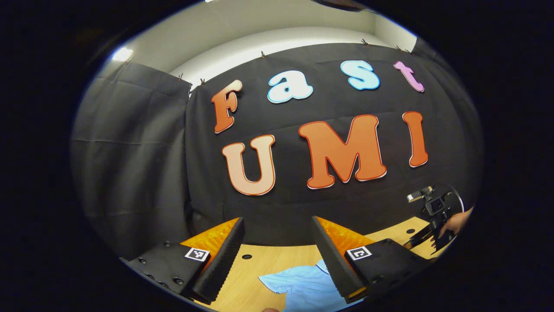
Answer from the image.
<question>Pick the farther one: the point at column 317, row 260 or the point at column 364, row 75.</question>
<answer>the point at column 364, row 75</answer>
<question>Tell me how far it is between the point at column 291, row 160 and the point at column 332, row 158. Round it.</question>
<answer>19 cm</answer>
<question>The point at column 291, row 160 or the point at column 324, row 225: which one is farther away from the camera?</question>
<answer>the point at column 291, row 160</answer>
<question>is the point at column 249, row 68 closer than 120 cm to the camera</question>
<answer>yep</answer>
